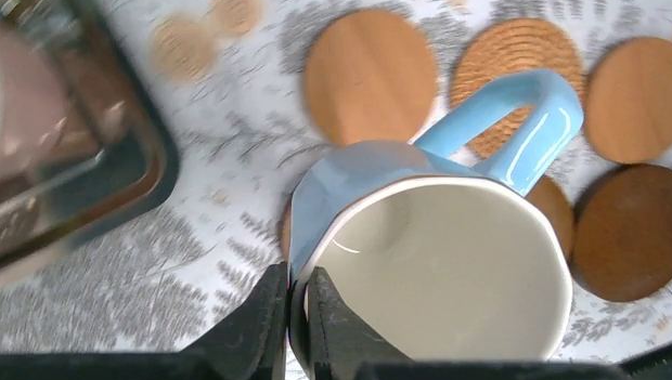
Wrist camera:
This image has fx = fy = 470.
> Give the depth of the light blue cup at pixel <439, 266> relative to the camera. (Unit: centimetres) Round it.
18 cm
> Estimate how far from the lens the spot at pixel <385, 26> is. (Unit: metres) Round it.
0.30 m
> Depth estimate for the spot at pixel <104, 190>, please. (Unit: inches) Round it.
11 in
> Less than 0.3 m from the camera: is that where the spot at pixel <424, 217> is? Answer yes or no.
Yes
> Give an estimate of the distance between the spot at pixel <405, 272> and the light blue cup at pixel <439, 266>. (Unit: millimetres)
16 mm
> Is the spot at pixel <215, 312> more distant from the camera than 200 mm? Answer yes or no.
Yes
